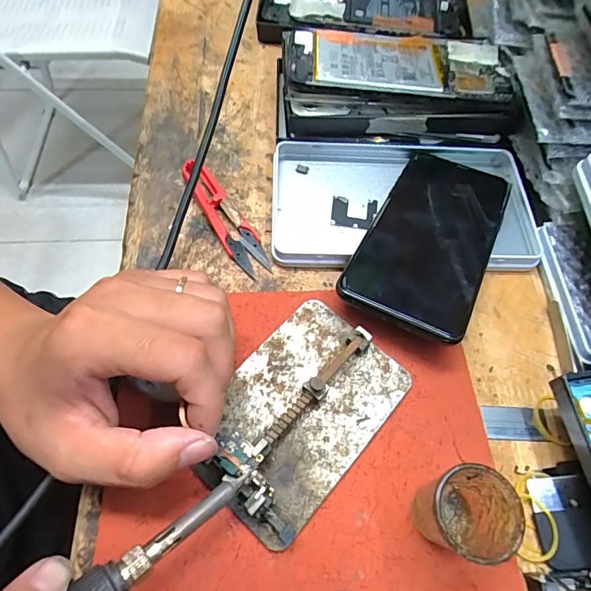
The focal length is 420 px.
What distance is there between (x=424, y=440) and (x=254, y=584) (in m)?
0.111

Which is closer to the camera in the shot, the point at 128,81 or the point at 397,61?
the point at 397,61

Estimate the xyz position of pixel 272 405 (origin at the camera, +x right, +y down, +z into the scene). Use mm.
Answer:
(-13, 61, 234)

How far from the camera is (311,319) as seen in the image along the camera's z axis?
0.258m

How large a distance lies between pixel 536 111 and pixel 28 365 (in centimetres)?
32.2

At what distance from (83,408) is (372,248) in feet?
0.595

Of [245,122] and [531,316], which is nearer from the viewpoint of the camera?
[531,316]

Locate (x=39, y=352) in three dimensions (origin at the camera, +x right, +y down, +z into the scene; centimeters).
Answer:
(-10.9, 2.4, 17.9)

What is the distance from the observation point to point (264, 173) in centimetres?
32.0

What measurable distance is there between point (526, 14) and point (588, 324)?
217mm

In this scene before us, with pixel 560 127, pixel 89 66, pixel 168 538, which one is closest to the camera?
pixel 168 538

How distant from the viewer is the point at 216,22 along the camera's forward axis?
1.293ft

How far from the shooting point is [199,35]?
0.382 metres

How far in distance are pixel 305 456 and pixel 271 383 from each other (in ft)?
0.142

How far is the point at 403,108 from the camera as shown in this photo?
301 mm

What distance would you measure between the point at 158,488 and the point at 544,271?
0.883 feet

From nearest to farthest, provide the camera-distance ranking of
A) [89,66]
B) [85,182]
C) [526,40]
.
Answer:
[526,40]
[85,182]
[89,66]

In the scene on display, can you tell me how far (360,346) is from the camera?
0.243 meters

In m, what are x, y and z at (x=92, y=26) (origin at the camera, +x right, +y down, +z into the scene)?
(-0.394, -0.523, 0.818)

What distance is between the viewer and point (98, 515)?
0.697ft

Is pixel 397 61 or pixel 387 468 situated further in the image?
pixel 397 61

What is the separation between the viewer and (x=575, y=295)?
0.263 meters

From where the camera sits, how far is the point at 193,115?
0.342 metres
